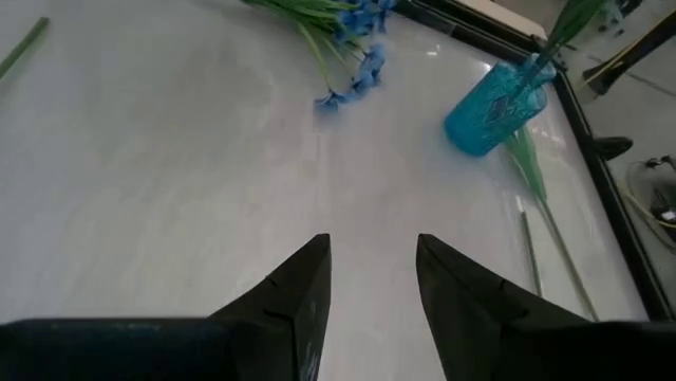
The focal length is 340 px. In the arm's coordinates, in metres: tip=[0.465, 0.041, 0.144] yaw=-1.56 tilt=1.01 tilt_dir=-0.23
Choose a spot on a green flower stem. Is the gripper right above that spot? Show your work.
Green flower stem: at (17, 52)
Where the gripper would land: (281, 338)
Gap right in the image ≈ -0.208 m
Gap up in the image ≈ 0.166 m
Image right, in the arm's axes = (cos(yaw), sin(yaw)) = (cos(-1.56), sin(-1.56)) = (0.011, -1.000)
Image up, in the arm's axes = (-sin(yaw), cos(yaw)) = (1.000, 0.011)
Move = gap right · image right + gap up · image up = -0.208 · (0.011, -1.000) + 0.166 · (1.000, 0.011) = (0.164, 0.210) m
New position = tip + move = (0.465, 0.041) + (0.164, 0.210) = (0.629, 0.251) m
Length of the move = √(0.164² + 0.210²) = 0.266 m
Lined up (within 0.02 m)? 0.266 ≥ 0.02, so no
